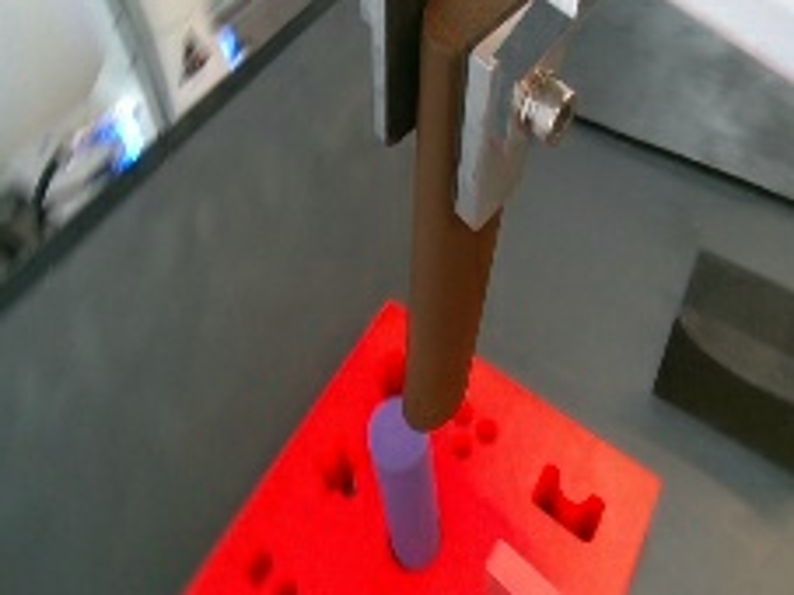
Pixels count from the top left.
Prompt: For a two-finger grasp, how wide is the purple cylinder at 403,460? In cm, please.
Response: About 2.8 centimetres.

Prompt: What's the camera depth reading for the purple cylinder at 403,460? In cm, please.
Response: About 28.0 centimetres.

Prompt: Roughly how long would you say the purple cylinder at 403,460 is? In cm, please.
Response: About 9.9 centimetres.

